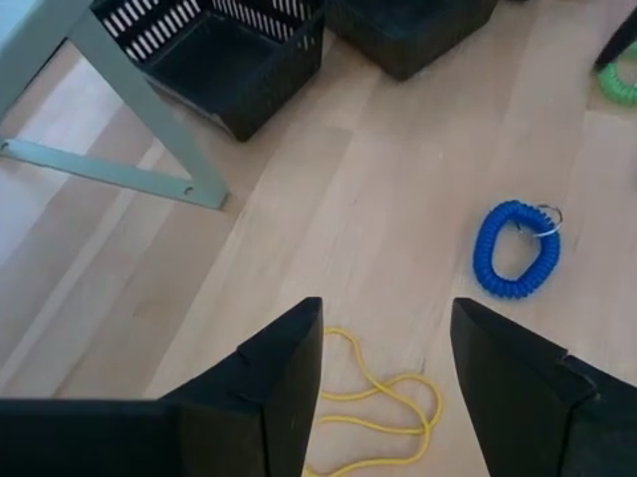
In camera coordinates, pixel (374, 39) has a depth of 29.5 cm.
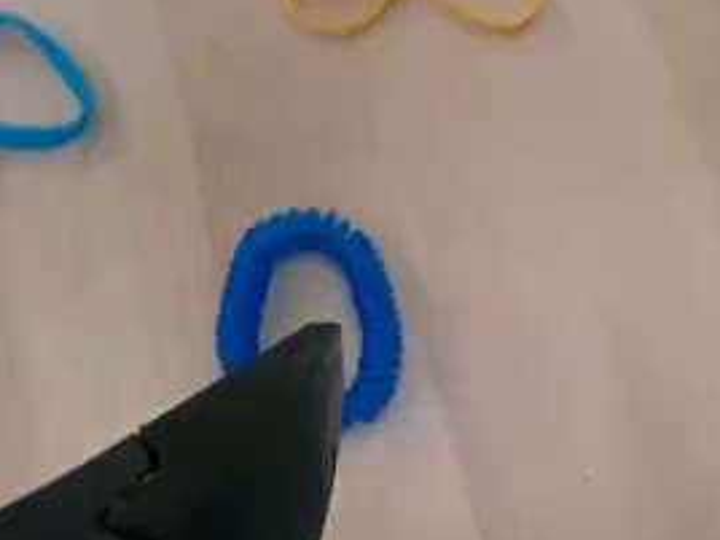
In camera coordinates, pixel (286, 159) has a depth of 23.9 cm.
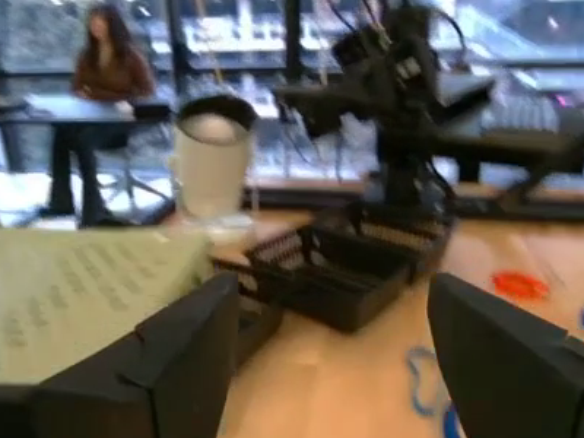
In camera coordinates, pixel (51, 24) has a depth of 349.5 cm.
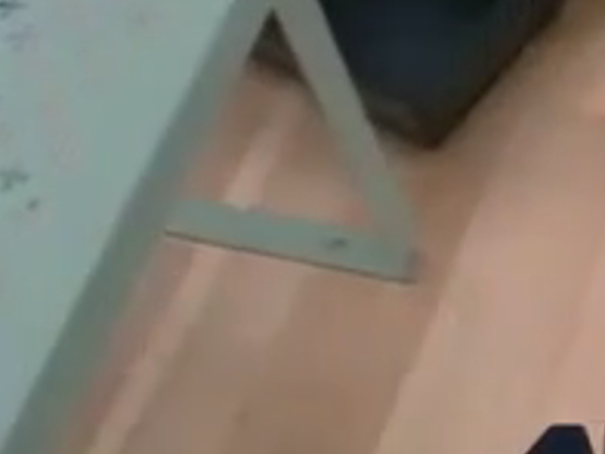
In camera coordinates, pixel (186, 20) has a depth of 21.5 cm.
